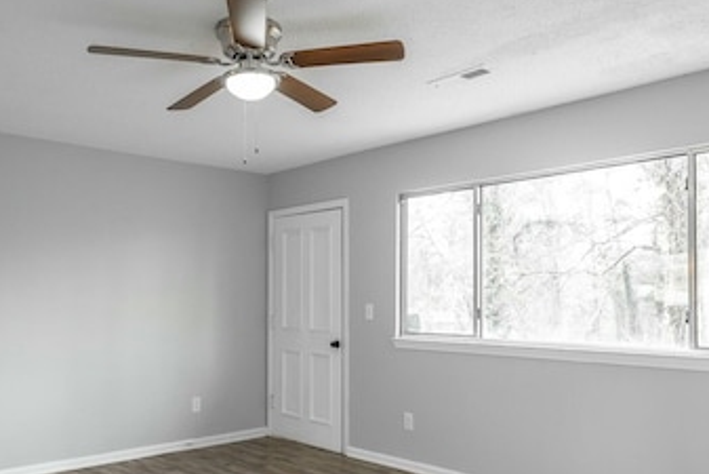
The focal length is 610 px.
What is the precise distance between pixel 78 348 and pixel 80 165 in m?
1.45

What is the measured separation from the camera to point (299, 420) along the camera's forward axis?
5495mm

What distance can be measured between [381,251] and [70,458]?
2.93 metres

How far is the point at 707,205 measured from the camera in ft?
11.3

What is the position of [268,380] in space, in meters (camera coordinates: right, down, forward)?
(-0.86, 1.41, 5.84)

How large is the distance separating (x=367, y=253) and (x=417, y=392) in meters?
1.21

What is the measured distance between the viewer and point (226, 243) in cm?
568

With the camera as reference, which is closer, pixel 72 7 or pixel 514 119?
pixel 72 7

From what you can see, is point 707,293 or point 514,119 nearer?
point 707,293

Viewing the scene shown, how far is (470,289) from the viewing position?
450cm

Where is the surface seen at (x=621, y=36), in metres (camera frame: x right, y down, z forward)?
(1.22, -0.91, 2.99)

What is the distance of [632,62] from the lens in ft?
10.8

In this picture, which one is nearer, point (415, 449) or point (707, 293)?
point (707, 293)

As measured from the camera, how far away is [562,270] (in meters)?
4.02

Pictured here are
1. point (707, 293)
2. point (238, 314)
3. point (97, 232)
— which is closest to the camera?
point (707, 293)

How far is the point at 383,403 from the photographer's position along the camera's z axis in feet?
15.9

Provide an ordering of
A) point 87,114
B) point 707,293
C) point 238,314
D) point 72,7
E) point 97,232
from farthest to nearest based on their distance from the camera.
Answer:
point 238,314
point 97,232
point 87,114
point 707,293
point 72,7

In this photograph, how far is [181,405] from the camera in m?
5.19

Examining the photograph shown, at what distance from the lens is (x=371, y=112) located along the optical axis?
13.3ft

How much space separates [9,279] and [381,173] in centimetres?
296

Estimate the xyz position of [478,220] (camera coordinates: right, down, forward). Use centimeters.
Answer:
(88, -11, 449)

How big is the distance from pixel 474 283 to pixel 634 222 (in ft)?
3.78

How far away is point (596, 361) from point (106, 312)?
3634mm
